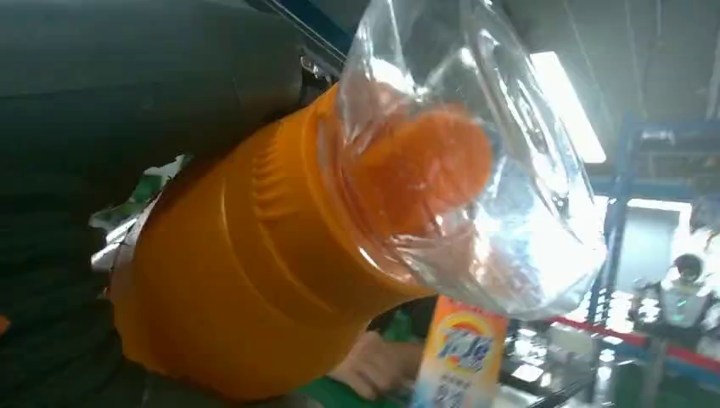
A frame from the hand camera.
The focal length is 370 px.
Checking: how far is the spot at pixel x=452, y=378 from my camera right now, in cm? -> 38.2
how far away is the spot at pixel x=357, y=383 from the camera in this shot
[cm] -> 53.0
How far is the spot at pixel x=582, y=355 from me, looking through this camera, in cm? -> 65.1
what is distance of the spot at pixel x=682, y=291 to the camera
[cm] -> 239.0
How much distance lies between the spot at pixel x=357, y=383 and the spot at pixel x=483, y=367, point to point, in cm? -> 22.1
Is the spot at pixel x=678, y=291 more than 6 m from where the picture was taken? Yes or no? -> No
